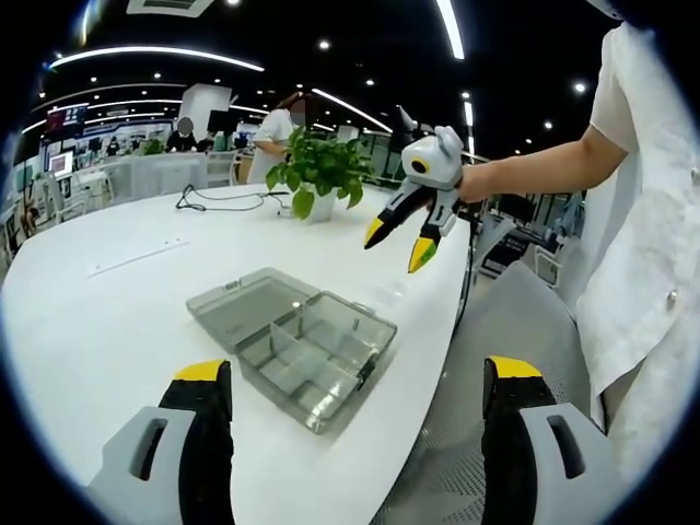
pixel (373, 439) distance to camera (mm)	174
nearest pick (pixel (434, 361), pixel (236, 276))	pixel (434, 361)
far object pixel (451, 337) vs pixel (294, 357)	pixel (451, 337)
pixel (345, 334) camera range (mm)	307
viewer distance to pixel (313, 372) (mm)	231
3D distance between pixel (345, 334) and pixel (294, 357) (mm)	87
